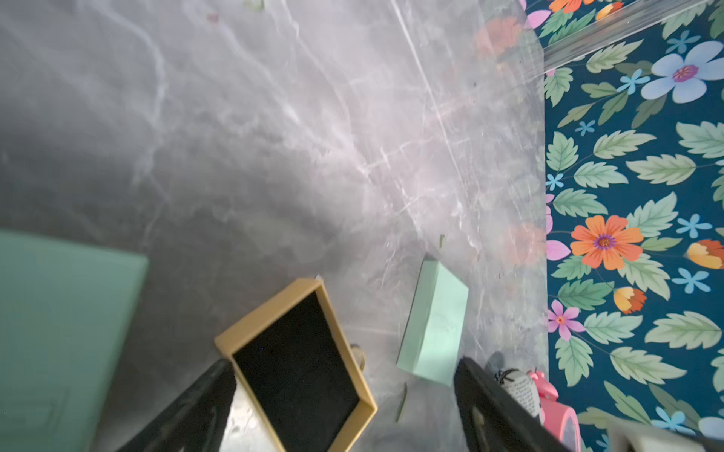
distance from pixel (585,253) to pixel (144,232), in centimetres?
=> That's roughly 61.0 centimetres.
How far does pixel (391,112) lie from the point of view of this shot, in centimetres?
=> The camera is 20.2 centimetres from pixel (391,112).
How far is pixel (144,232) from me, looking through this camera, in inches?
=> Pixel (144,232) sits about 4.0 inches away.
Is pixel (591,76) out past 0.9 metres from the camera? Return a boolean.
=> False
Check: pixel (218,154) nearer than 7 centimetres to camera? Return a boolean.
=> False
